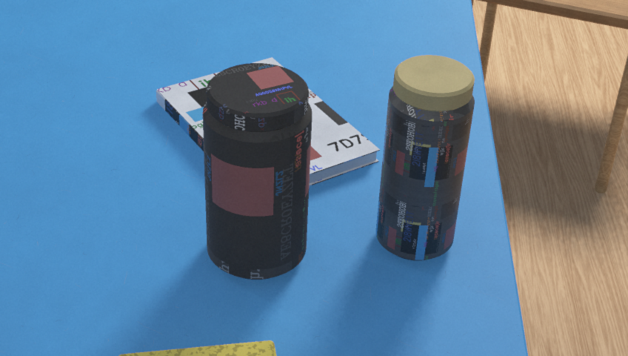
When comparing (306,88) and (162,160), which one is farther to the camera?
(162,160)

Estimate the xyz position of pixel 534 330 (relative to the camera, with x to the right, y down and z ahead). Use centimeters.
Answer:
(44.2, 30.5, 203.5)

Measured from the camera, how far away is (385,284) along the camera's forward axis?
0.76m

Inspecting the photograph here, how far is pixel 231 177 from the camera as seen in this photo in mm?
699

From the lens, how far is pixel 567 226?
7.576ft

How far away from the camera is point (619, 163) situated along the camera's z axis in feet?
8.27

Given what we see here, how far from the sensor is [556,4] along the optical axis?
7.194ft

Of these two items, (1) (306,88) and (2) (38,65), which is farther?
(2) (38,65)

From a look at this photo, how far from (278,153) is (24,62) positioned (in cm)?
41.9

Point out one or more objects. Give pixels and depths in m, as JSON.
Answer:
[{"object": "jar", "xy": [257, 169], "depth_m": 0.691}]

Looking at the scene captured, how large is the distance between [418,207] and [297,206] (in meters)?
0.09

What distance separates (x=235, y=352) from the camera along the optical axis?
64.4 cm

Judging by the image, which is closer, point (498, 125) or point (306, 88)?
point (306, 88)

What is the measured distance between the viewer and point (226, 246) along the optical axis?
0.74 metres

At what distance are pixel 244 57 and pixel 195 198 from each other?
0.24 meters

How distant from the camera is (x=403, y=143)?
719mm

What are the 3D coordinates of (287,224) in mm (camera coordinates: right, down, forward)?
(-19, 33, 729)

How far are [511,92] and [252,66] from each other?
2.14 meters
